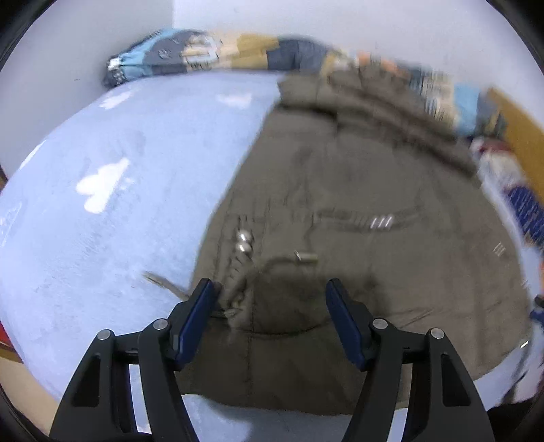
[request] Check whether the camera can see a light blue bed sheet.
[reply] Yes
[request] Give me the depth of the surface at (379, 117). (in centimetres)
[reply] It's about 25.0 cm away.
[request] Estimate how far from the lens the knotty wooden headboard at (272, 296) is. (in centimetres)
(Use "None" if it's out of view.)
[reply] None
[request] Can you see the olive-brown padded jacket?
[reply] Yes
